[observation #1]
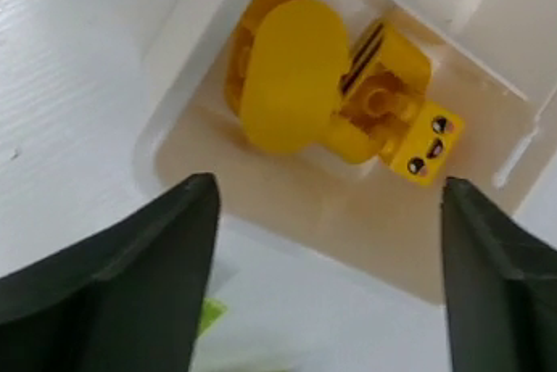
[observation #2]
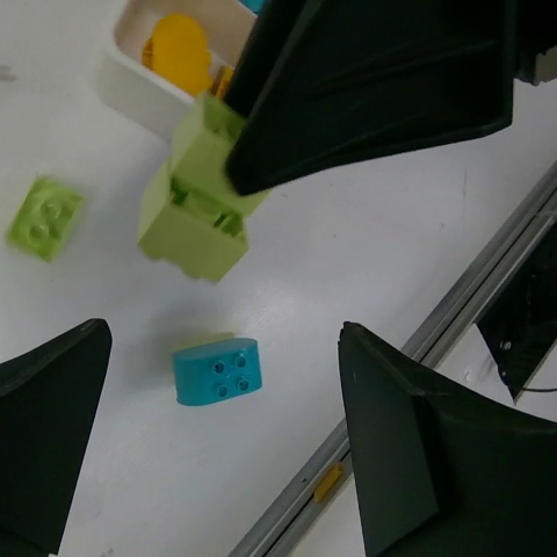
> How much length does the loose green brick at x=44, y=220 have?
approximately 53 mm
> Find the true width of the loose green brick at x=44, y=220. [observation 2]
approximately 33 mm
